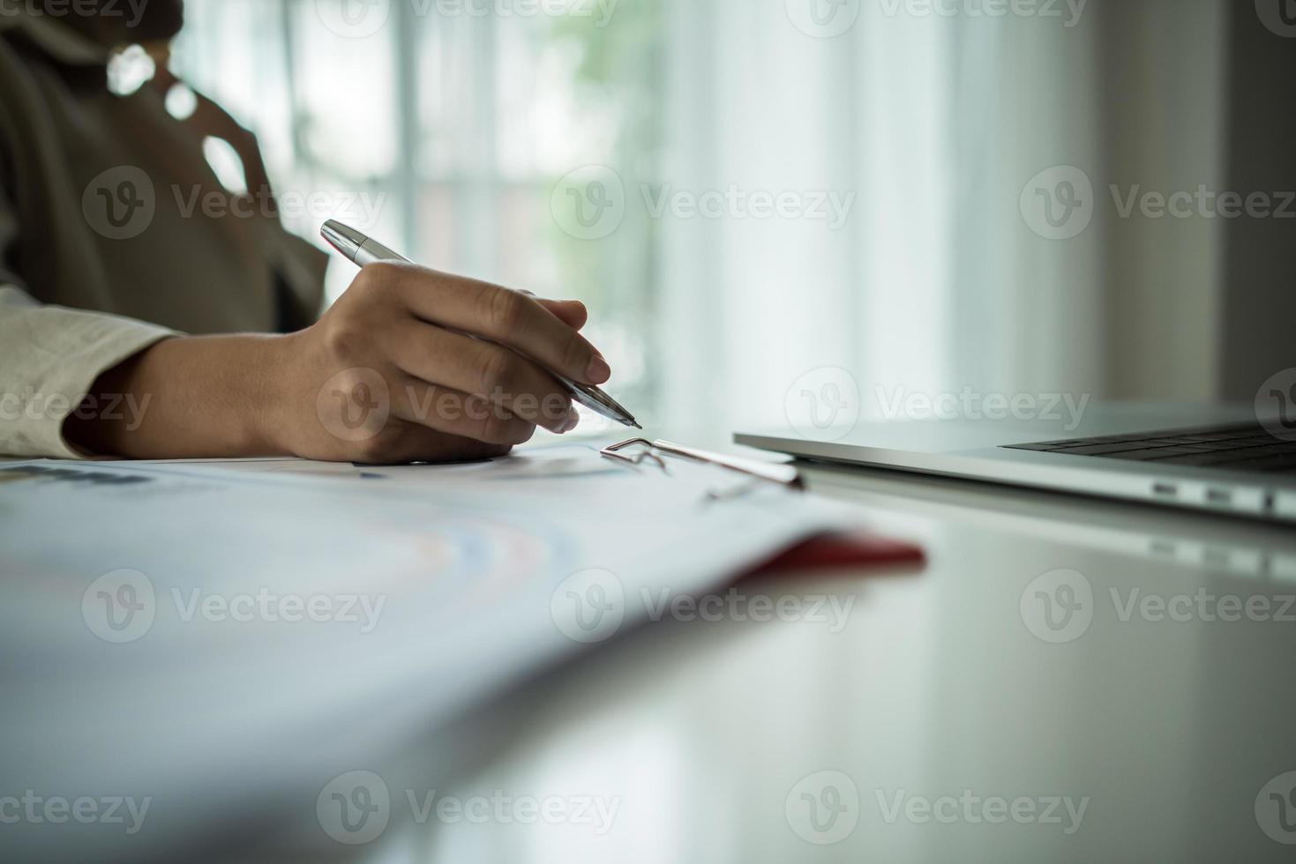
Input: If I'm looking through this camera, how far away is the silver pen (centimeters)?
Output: 39.0
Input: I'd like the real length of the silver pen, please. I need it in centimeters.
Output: 12.8
